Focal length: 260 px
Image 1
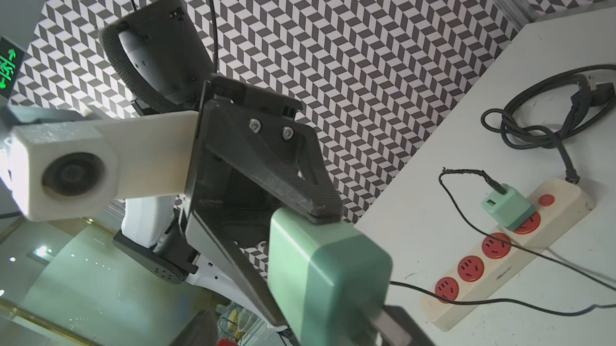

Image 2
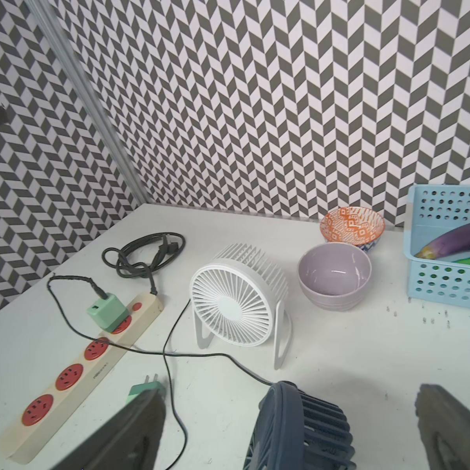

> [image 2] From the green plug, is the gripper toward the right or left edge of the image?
right
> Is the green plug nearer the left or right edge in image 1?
right
